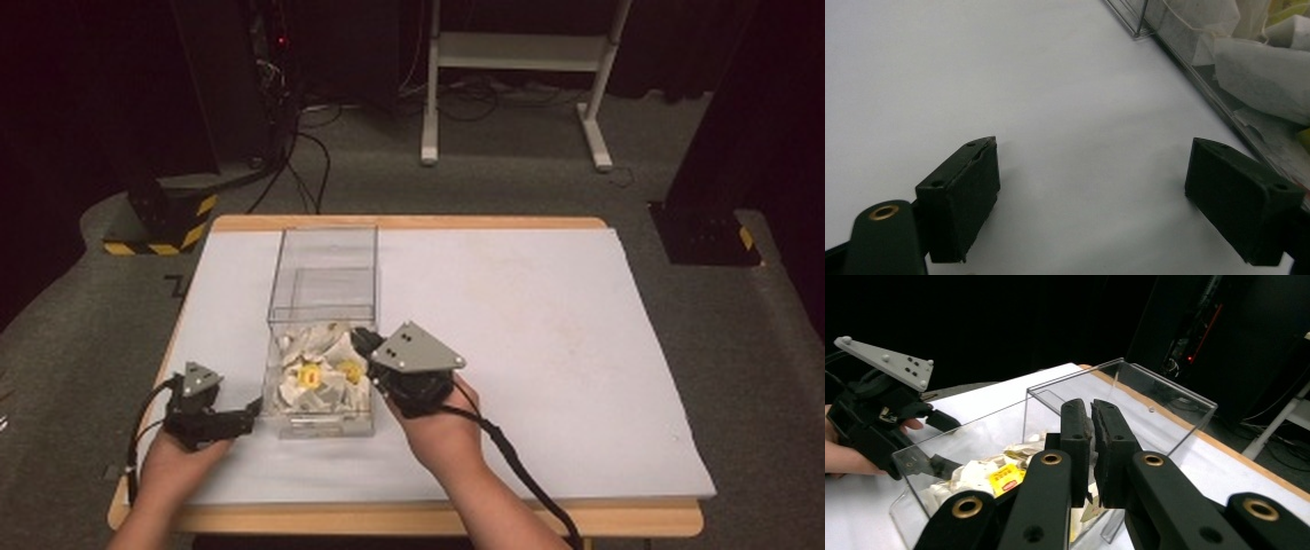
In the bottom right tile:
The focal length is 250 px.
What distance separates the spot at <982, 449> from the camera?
about 26.7 cm

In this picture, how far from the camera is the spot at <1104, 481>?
about 8.2 cm

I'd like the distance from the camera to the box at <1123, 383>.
about 39.4 cm

